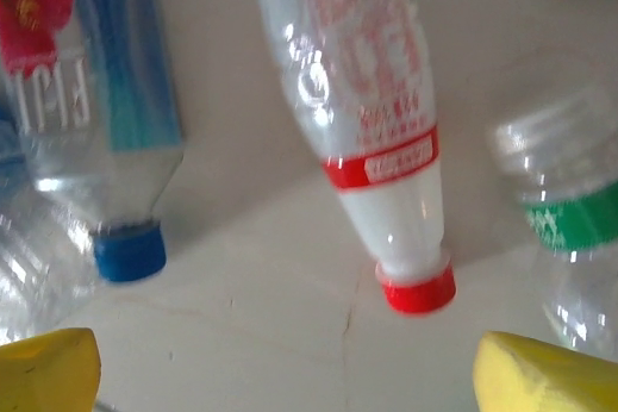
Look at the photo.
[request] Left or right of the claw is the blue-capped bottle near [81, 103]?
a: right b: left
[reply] b
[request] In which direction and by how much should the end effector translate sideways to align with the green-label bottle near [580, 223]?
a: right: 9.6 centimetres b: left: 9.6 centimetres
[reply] a
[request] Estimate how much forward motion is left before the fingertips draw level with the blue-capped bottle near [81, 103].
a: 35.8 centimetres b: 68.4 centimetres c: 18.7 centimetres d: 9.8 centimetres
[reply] d
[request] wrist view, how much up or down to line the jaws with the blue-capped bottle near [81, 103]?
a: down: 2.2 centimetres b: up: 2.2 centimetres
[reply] b
